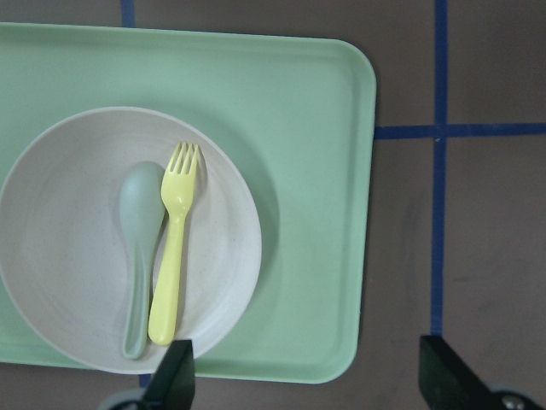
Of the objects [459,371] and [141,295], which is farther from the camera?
[141,295]

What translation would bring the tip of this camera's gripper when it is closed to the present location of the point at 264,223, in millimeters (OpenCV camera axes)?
(-20, -44, 158)

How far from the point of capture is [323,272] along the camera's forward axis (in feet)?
1.057

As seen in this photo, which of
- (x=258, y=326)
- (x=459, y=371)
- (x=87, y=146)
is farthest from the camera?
(x=258, y=326)

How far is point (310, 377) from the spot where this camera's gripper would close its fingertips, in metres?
0.185

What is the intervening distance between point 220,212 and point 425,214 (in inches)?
6.44

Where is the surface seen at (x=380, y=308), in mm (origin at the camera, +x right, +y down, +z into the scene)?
(87, 84, 326)

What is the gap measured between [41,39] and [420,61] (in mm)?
290

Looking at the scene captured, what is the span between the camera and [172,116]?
0.928ft

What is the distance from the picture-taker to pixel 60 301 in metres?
0.323

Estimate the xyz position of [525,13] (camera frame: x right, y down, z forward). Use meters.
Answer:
(0.191, -0.146, 0.298)

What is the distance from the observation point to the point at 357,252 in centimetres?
31.5

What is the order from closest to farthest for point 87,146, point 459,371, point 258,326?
1. point 459,371
2. point 87,146
3. point 258,326

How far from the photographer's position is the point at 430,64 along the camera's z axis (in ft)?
0.992

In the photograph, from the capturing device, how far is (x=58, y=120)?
30.8 centimetres

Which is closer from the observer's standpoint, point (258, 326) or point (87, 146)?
point (87, 146)

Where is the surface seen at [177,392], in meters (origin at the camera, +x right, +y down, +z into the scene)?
(-0.030, 0.058, 0.124)

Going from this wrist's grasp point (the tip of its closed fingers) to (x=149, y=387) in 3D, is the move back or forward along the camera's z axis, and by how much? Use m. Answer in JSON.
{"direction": "back", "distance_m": 0.046}

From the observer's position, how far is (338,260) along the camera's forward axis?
321 millimetres

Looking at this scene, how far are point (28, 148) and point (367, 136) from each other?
0.824ft

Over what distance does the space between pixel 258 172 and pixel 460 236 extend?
0.557ft

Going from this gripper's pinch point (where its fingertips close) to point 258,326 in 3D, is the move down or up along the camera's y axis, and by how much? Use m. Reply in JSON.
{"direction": "down", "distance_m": 0.042}

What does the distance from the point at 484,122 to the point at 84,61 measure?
0.313m

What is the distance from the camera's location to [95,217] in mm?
316

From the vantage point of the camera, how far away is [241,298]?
1.005 feet

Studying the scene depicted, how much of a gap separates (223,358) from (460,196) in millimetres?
235

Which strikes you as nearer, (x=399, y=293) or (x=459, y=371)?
(x=459, y=371)
